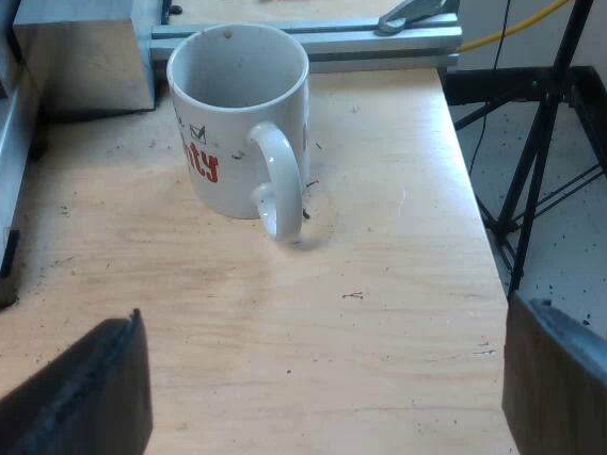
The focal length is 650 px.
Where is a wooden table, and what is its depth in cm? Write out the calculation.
Position in the image: (397, 285)
Edges: (16, 262), (492, 262)
Apparent size = 492 - 16 = 476 px
Physical size ≈ 30.4 cm
Depth = focal length * physical size / apparent size = 650 * 30.4 / 476 = 41.5 cm
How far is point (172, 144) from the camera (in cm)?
49.1
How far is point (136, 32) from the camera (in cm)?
45.8
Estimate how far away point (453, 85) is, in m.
1.694
